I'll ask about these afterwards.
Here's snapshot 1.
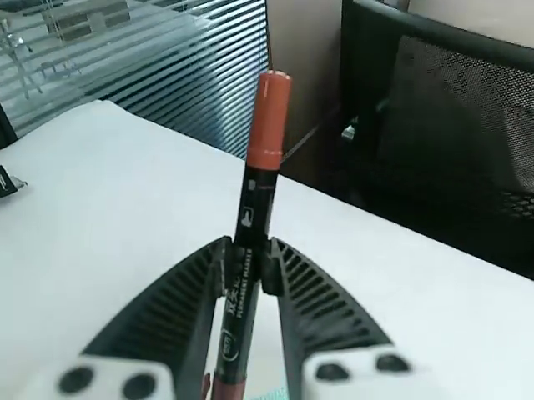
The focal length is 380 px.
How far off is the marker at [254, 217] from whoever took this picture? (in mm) Approximately 135 millimetres.
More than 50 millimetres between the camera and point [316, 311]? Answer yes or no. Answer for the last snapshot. Yes.
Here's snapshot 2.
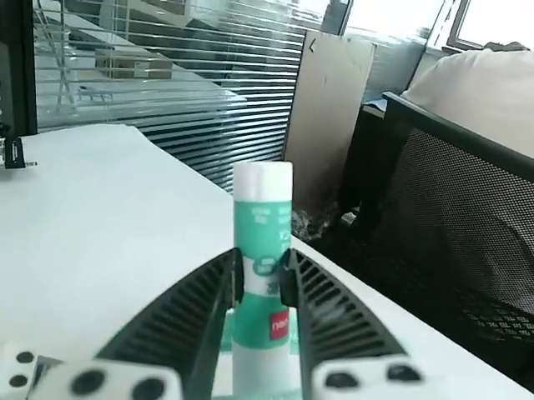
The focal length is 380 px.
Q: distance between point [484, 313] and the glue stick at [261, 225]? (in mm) Approximately 709 millimetres.
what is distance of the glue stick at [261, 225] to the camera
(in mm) Approximately 123 millimetres.
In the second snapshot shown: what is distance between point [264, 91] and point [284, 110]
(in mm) Approximately 114 millimetres.
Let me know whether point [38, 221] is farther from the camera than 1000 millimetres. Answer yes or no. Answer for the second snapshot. No.
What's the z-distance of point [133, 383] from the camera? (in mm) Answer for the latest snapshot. Approximately 72 millimetres.
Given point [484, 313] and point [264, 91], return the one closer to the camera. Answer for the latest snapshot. Point [484, 313].
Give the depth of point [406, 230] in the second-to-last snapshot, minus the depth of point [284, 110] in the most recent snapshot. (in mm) -662 millimetres.
